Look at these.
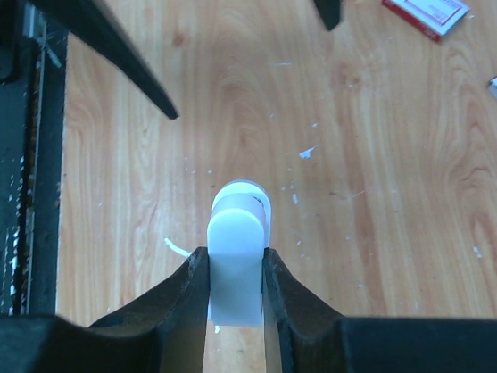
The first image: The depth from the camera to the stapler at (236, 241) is 130 millimetres.
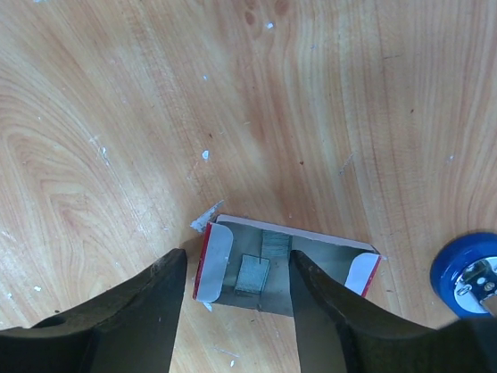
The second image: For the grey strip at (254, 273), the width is 12 millimetres.
